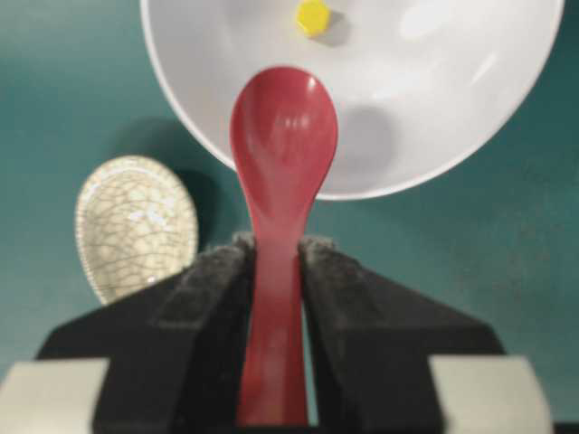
(1) The spot at pixel (463, 79) — depth (inches)? Use a full sentence.
Solution: The distance from the camera to the spot at pixel (463, 79) is 9.3 inches.
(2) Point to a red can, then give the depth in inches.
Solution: I don't see the red can anywhere in the frame.
(3) Looking at this photo, what's the depth of the spot at pixel (407, 203) (inches)? Use a full sentence.
Solution: Relative to the camera, the spot at pixel (407, 203) sits at a depth of 11.4 inches.
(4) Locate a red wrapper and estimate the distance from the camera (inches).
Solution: The camera can't see the red wrapper from here.
(5) Locate a spoon with one point.
Solution: (281, 146)
